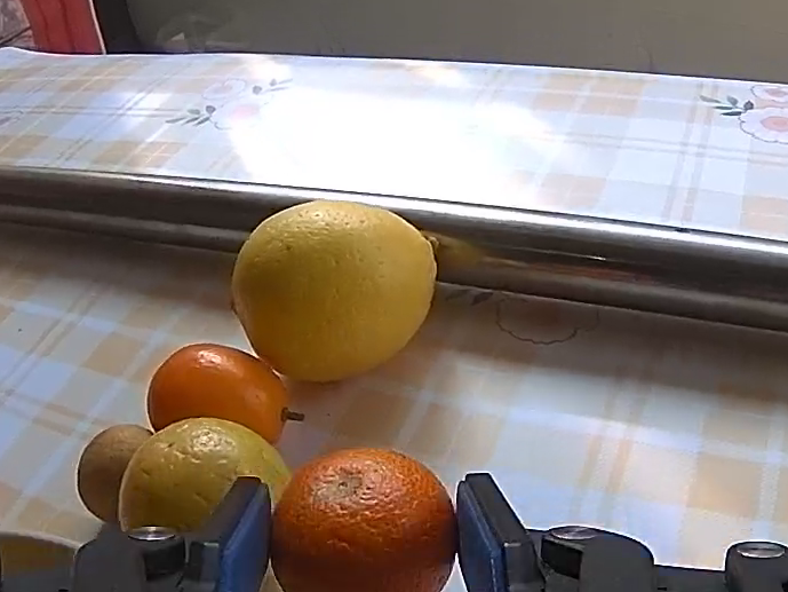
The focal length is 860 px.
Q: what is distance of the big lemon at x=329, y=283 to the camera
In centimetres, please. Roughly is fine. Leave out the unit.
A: 24
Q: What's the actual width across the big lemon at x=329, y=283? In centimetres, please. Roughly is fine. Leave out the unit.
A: 6
